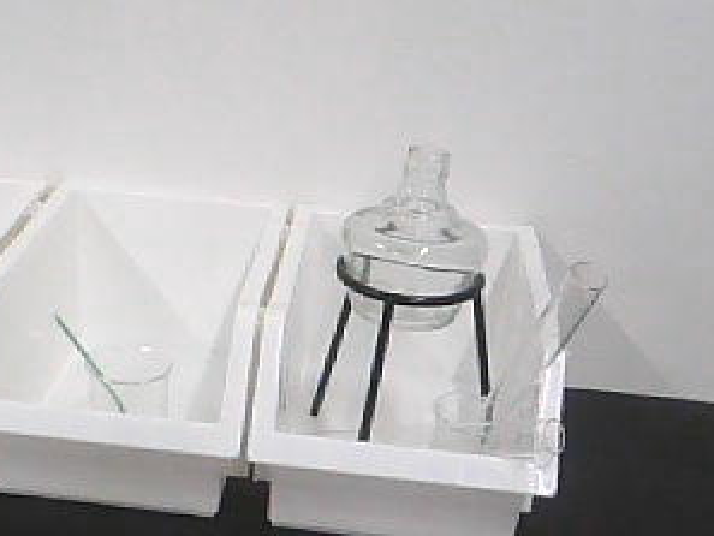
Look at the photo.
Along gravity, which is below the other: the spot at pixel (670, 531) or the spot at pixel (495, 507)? spot at pixel (670, 531)
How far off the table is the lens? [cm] 36.1
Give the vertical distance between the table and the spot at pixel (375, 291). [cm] 12.2
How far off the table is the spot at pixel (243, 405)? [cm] 7.2
